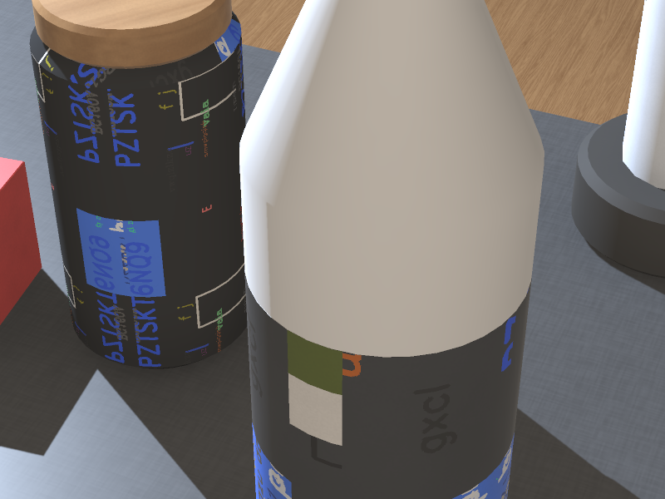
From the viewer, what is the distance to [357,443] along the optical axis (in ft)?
1.19

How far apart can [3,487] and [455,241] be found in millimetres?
253

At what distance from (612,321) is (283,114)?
0.953 feet

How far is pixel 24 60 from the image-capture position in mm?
748

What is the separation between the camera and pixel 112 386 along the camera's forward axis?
0.55 meters

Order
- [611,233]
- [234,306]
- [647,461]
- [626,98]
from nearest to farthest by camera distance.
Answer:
[647,461] < [234,306] < [611,233] < [626,98]

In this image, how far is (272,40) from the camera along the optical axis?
2213 mm

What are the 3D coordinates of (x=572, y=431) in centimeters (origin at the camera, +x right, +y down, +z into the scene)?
(9.1, 6.9, 53.1)

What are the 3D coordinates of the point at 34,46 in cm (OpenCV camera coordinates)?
(-10.4, -7.1, 49.1)

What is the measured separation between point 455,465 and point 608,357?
20.7 centimetres

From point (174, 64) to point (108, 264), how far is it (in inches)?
3.42

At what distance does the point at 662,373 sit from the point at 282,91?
0.926 ft

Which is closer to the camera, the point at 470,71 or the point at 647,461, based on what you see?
the point at 470,71

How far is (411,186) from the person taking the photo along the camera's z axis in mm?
317

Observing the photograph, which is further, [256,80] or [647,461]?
[256,80]

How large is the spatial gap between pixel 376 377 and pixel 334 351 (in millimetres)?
12

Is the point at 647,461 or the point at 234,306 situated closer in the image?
the point at 647,461

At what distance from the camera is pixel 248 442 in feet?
1.73

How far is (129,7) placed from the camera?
475 mm

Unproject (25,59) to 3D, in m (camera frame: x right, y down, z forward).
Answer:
(-0.164, -0.101, 0.749)

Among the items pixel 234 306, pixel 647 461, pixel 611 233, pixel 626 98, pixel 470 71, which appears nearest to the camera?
pixel 470 71

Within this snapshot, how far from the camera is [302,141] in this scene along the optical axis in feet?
1.06

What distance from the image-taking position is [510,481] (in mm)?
511
